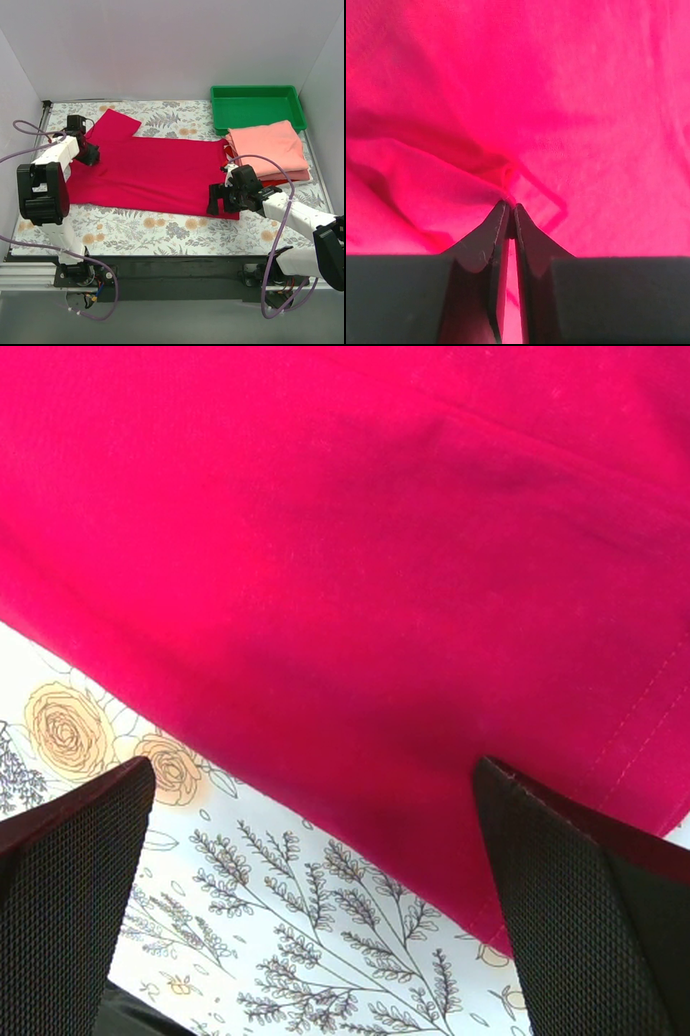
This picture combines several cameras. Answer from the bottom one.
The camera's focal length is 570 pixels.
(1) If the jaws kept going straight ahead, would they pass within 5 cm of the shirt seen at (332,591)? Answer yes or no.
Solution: Yes
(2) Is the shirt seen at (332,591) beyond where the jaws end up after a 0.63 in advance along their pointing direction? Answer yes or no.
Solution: Yes
